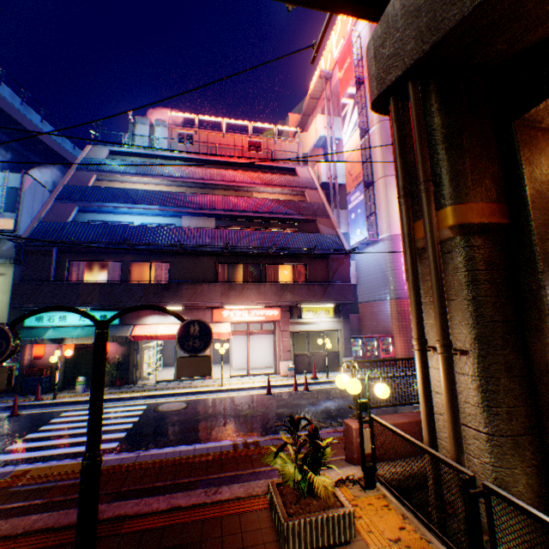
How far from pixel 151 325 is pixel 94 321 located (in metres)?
12.1

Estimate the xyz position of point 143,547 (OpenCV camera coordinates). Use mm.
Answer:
(-1864, 3894, 3912)

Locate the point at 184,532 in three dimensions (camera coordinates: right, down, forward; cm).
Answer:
(-138, 392, 418)

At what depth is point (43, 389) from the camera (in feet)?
44.8

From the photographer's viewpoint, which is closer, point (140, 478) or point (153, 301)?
point (140, 478)

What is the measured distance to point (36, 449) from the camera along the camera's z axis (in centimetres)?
799

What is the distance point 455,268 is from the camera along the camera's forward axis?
450 cm

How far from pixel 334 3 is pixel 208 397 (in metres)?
14.0

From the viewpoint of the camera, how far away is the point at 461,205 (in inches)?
174

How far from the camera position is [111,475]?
6109 mm

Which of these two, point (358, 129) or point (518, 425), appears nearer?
point (518, 425)

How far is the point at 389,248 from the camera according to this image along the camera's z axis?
19.5 m

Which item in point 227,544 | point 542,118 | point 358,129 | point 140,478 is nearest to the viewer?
point 227,544

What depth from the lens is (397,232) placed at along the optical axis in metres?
19.5

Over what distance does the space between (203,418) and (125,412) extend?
3517 mm

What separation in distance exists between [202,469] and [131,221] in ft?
52.5

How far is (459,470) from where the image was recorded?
3.65 metres

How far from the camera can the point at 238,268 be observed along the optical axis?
1767cm

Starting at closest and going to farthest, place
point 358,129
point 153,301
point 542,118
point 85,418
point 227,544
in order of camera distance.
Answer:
point 227,544
point 542,118
point 85,418
point 153,301
point 358,129

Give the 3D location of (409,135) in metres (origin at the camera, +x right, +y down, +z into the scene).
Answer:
(2.66, -2.75, 5.41)

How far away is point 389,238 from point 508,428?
1705 cm

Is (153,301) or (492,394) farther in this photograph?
(153,301)

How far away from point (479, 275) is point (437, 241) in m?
0.81
